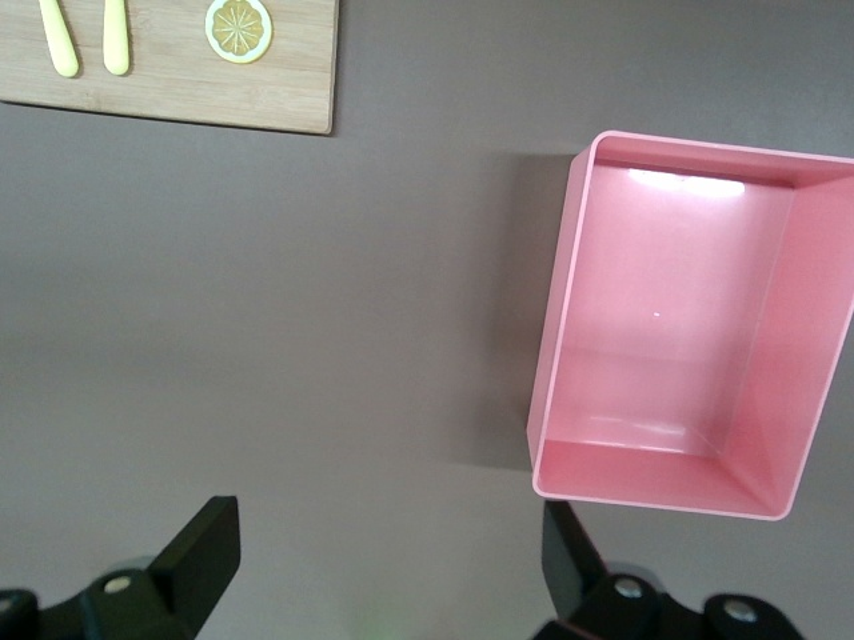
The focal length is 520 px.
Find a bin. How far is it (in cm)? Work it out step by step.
Pixel: (562, 307)
Edges: (674, 510), (716, 145)
Apparent size = sqrt((716 - 674)**2 + (510 - 145)**2) = 367 px
True size ~ 32.1 cm
Distance = focal length * true size / apparent size = 520 * 32.1 / 367 = 45.5 cm
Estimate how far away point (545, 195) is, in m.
0.50
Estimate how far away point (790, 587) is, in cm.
60.2
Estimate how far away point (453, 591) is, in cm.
61.7
